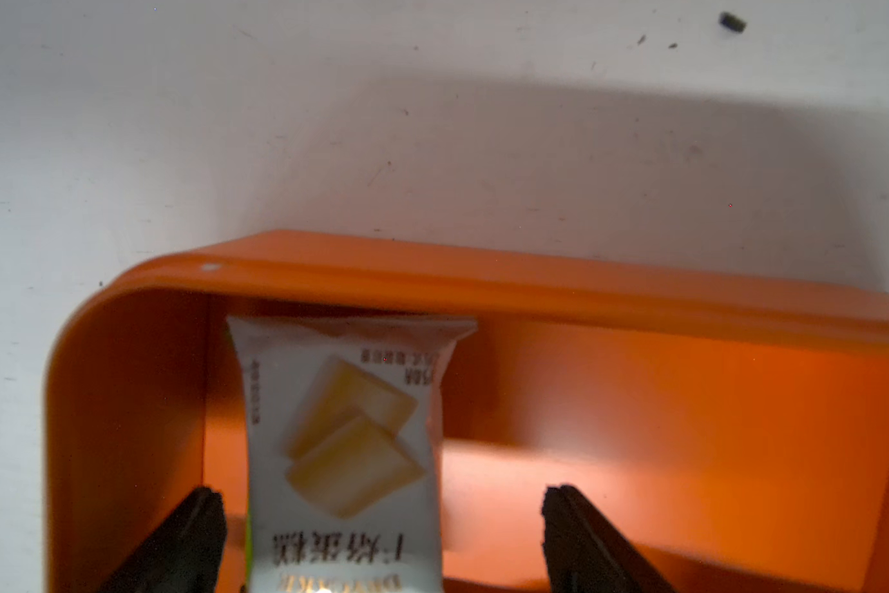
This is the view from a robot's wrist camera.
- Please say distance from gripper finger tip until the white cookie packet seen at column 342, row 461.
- about 15 mm
